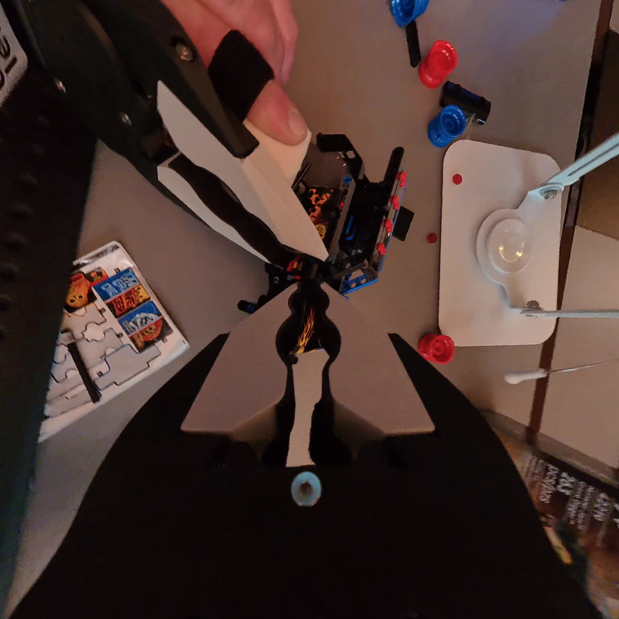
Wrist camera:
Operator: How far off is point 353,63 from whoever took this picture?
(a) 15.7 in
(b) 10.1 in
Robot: b
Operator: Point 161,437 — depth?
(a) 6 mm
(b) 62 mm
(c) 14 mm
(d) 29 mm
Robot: b
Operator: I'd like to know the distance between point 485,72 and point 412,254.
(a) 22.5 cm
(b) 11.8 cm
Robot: a
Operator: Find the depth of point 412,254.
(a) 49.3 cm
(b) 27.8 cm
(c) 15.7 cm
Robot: b
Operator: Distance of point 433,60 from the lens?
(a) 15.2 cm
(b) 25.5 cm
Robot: b
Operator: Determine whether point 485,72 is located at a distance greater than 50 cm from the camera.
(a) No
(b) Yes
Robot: a
